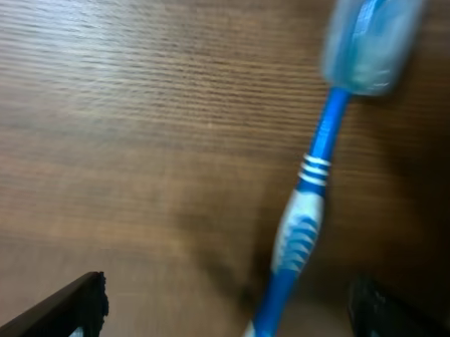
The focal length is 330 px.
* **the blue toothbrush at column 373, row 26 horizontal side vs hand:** right
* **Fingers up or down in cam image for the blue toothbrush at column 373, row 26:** up
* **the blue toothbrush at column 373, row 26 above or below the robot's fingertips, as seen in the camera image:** above
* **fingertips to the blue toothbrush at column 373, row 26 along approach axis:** 1.2 inches
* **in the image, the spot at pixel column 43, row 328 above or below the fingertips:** below
